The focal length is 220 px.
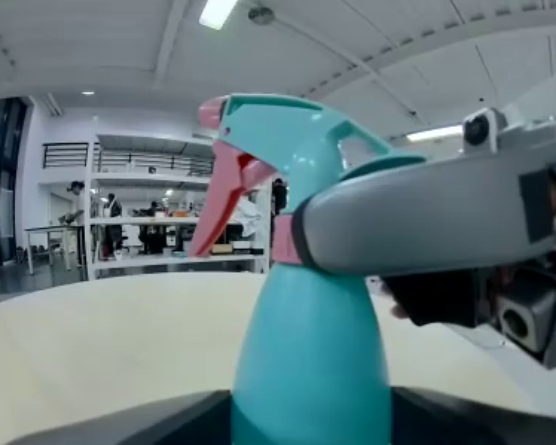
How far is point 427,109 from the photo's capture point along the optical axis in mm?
2870

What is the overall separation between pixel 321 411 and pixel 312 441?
11 millimetres

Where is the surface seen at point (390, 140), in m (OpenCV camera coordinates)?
(2.133, -1.696, 4.140)

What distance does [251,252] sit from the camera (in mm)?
2830

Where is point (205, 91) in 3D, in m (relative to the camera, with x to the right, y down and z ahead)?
(-1.011, -1.851, 3.060)

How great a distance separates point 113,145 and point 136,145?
0.25 metres

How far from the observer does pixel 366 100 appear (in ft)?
9.98

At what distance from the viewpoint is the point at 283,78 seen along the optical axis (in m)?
2.84

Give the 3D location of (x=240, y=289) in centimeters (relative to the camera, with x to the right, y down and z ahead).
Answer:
(-10.5, 17.7, 58.4)

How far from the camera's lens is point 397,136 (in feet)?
12.85

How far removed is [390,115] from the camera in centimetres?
329.7

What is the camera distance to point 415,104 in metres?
2.84

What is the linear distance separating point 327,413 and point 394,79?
10.945 ft

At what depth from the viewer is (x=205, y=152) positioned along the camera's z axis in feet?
9.07

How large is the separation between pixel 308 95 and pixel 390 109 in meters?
1.22

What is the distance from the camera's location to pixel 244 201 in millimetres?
2753
